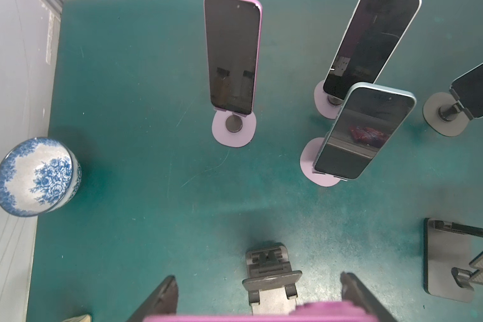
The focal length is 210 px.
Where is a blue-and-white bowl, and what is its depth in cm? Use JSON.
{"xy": [38, 178], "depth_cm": 36.8}
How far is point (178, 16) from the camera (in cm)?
46.2
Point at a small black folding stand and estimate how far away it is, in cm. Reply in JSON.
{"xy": [446, 248], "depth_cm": 34.9}
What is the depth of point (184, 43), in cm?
44.7
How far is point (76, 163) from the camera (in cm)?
34.6
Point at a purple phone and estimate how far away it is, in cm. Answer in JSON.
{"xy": [232, 12], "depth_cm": 22.6}
